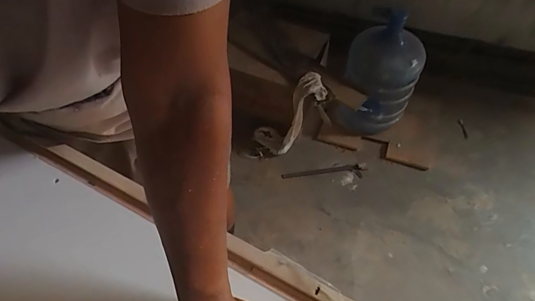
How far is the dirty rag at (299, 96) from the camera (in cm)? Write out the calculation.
Opposite edges: (321, 77), (257, 150)
Real size ≈ 36.9 cm
Size in pixels = √((321 - 257)² + (150 - 77)²) = 97 px
Focal length ≈ 360 px
Distance from the camera = focal length × real size / size in pixels = 360 × 36.9 / 97 = 136.9 cm
